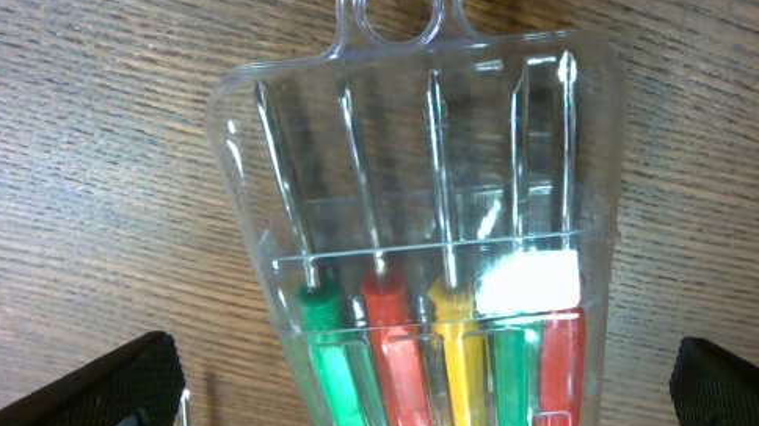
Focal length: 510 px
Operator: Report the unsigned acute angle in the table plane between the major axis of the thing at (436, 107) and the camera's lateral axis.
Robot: 81 degrees
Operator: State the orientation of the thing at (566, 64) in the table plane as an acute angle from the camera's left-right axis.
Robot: 80 degrees
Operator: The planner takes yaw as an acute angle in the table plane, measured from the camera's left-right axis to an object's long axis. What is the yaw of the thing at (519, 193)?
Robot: 84 degrees
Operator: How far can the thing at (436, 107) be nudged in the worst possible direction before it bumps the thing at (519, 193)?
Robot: 0.012 m
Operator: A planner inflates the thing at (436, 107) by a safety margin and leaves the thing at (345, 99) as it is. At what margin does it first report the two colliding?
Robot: 0.013 m
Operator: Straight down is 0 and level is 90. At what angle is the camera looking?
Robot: 34 degrees
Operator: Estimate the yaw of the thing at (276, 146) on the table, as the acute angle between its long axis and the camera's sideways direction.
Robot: 77 degrees
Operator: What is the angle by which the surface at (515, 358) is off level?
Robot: 10 degrees
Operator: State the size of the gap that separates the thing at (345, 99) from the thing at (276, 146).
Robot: 0.013 m
